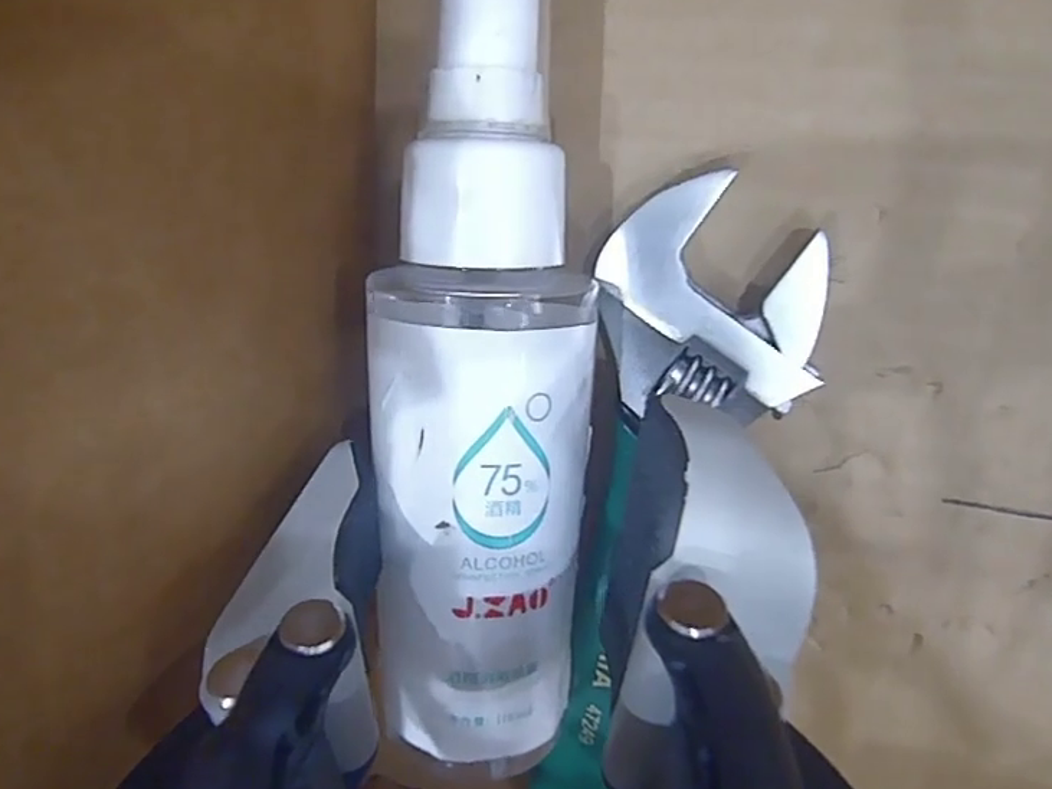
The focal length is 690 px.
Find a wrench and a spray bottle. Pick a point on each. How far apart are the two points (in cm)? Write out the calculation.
Wrench: at (659, 285), depth: about 11.6 cm
Spray bottle: at (477, 475), depth: about 10.6 cm
Offset across the image: about 4.4 cm
Depth offset = 11.6 - 10.6 = 1.0 cm
Straight-line distance = sqrt(offset across the image^2 + depth offset^2) = sqrt(4.4^2 + 1.0^2) = 4.5 cm
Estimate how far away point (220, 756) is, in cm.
7.3
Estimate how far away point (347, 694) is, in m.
0.084
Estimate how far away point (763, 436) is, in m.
0.121
